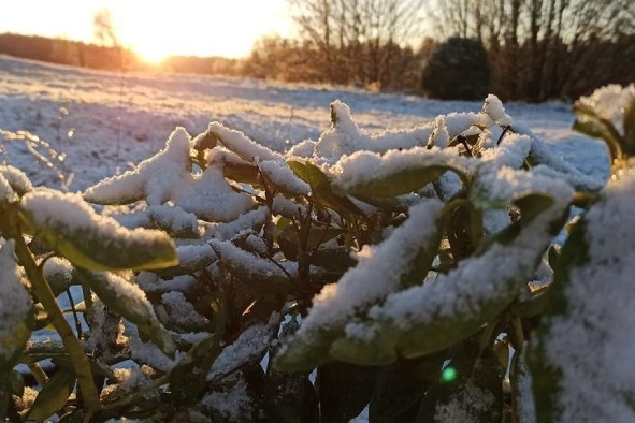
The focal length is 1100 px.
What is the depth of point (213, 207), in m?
0.721
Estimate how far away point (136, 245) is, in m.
0.490
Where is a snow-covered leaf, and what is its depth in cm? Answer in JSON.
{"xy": [95, 235], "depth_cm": 49.9}
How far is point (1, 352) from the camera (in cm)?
52.9
